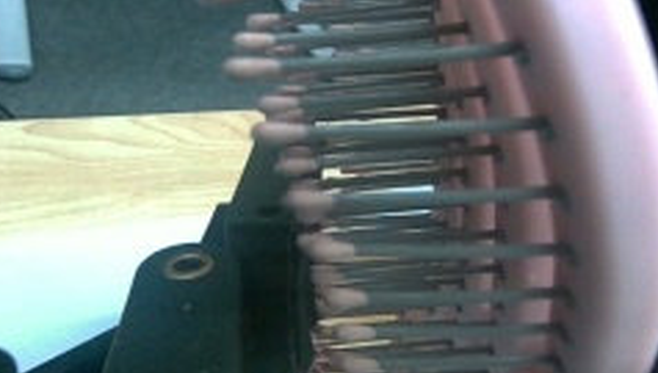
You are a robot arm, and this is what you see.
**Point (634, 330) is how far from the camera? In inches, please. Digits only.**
2.4

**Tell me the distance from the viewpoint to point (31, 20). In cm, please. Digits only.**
136.8

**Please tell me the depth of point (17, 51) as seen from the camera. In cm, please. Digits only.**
122.9

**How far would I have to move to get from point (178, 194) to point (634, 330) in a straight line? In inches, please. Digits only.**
10.5

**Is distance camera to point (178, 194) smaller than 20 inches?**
Yes

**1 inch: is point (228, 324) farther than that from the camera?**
Yes

